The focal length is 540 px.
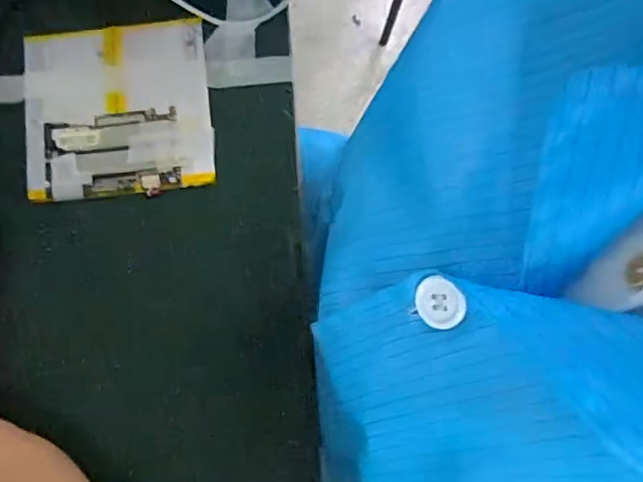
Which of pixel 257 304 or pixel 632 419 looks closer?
pixel 632 419

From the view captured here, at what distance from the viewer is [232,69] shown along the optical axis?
0.38 m

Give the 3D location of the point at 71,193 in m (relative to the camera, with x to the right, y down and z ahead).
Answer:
(-0.169, -0.033, 0.343)

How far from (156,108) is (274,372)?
198 mm

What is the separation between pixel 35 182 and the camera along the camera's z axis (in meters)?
0.34

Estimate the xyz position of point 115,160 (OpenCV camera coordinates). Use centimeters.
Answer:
(-14.0, -5.5, 35.0)

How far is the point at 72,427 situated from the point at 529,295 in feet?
0.92

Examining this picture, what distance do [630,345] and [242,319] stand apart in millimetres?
238

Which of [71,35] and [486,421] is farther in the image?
[71,35]

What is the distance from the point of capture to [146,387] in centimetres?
34.0

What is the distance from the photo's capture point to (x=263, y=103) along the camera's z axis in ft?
1.25

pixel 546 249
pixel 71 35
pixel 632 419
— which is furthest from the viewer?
pixel 71 35

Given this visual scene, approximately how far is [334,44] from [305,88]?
122mm

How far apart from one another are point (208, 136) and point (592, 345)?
0.27 m

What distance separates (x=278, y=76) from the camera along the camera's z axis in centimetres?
38.9

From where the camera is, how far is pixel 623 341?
0.17 m

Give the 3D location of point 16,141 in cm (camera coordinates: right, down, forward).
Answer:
(-21.4, -7.1, 35.1)

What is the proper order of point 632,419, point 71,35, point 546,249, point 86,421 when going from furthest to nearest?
point 71,35 → point 86,421 → point 546,249 → point 632,419

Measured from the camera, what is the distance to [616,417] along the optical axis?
16.9 cm

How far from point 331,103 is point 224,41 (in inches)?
35.41

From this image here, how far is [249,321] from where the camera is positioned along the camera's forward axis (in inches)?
14.24

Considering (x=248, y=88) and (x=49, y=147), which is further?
(x=248, y=88)

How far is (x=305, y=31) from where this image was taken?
1250 millimetres
